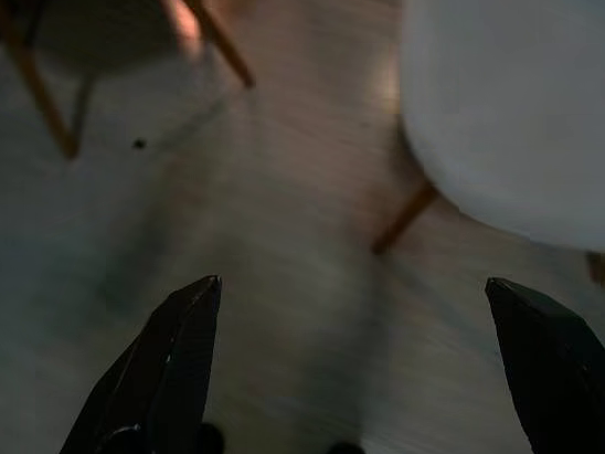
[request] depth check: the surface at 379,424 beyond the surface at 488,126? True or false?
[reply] true
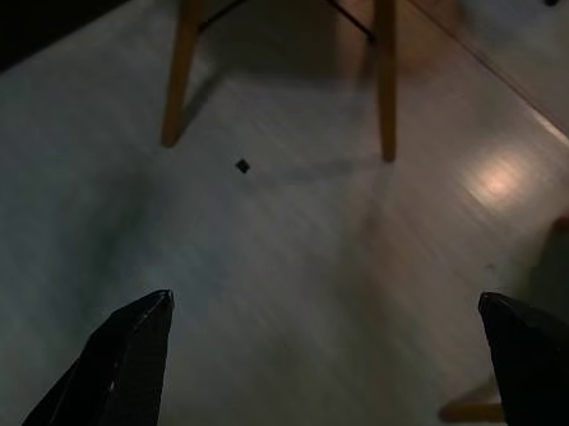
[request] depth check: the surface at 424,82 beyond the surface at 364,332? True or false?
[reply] true
